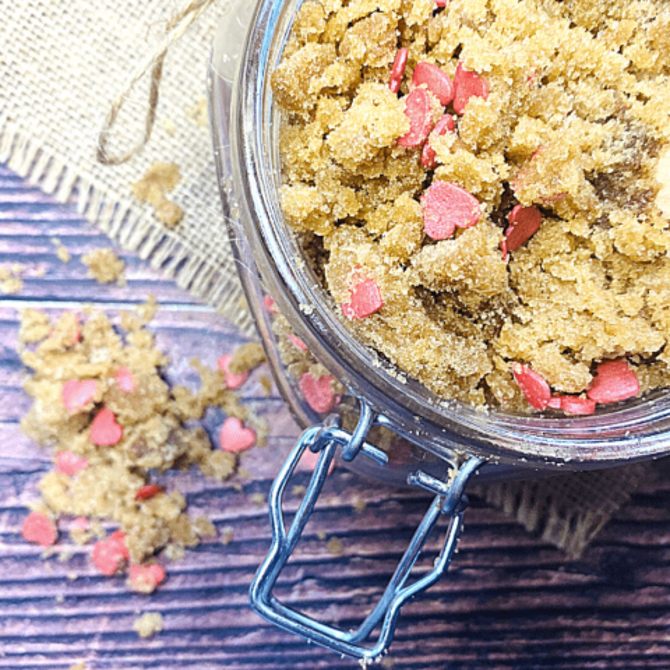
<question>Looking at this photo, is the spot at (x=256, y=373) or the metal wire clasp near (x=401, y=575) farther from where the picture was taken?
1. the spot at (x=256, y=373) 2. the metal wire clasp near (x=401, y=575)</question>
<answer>1. the spot at (x=256, y=373)</answer>
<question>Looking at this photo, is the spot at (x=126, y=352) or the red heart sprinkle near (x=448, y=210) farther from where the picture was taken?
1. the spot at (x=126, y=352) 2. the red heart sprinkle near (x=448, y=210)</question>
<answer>1. the spot at (x=126, y=352)</answer>
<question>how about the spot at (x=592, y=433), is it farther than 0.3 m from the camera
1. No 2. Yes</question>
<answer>1. No</answer>
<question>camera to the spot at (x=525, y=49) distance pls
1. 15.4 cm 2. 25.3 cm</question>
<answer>1. 15.4 cm</answer>
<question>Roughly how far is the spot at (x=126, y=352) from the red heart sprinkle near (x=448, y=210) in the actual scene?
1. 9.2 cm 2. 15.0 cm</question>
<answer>1. 9.2 cm</answer>
